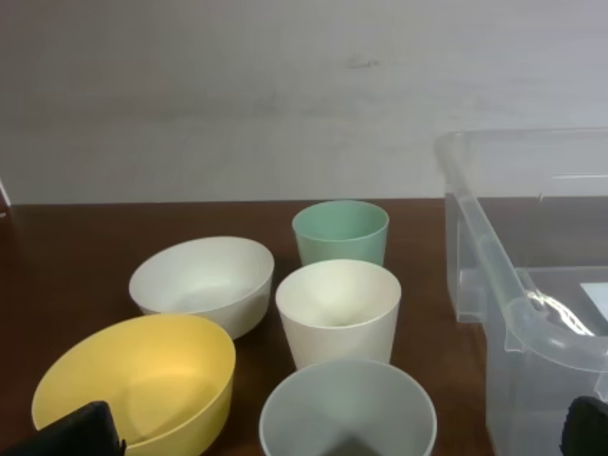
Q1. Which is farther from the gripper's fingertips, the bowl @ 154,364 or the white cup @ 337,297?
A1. the bowl

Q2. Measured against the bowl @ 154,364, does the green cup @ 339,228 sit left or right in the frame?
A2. right

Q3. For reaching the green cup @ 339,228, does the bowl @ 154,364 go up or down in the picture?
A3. up

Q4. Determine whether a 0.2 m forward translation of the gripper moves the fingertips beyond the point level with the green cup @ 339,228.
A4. no

